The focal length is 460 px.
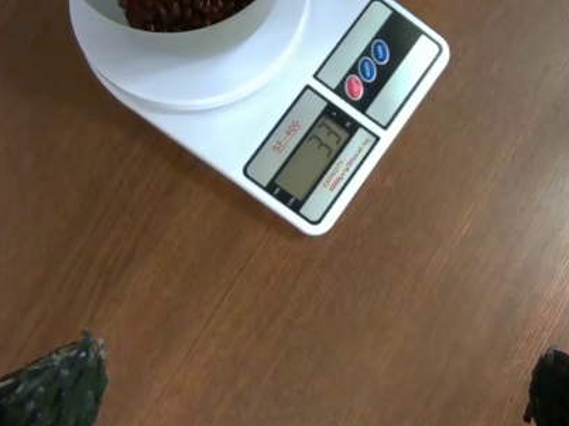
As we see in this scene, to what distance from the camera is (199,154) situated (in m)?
0.281

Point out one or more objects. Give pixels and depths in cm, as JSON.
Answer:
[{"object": "scale", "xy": [340, 96], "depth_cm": 28.1}]

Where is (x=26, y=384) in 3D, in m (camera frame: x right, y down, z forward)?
(-0.041, 0.027, 0.076)

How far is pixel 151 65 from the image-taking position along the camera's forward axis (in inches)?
10.66

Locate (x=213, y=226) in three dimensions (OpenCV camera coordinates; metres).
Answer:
(-0.044, 0.008, 0.295)

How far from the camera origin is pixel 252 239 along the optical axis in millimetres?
292

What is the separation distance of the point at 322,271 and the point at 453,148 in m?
0.117

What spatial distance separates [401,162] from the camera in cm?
29.1

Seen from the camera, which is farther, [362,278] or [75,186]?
[75,186]

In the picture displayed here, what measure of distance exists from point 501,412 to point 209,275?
19.6 centimetres

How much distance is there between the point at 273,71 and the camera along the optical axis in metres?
0.274

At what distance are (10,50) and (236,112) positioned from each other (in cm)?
17.1

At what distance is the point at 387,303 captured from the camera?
0.279m

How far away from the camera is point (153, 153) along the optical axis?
12.05 inches

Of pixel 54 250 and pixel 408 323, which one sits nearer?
pixel 408 323

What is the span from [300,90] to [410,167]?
85 mm

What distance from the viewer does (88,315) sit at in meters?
0.294
